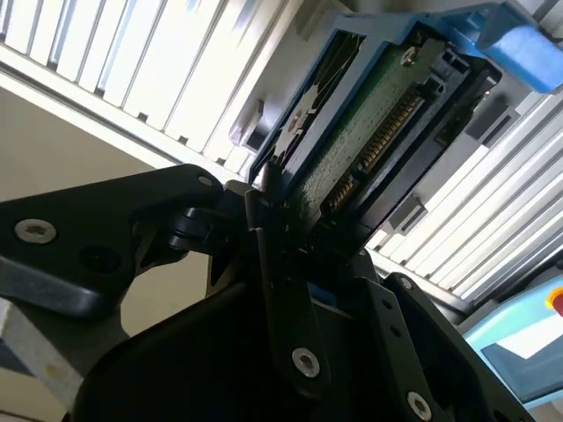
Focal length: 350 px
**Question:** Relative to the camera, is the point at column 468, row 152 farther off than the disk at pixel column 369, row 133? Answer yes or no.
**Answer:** yes

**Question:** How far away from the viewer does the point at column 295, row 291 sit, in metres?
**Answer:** roughly 0.085 metres

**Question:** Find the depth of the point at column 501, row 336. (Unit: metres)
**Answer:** roughly 0.408 metres

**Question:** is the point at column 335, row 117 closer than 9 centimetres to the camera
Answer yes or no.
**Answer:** no

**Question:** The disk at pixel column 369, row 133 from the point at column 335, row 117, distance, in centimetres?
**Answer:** roughly 2.4 centimetres

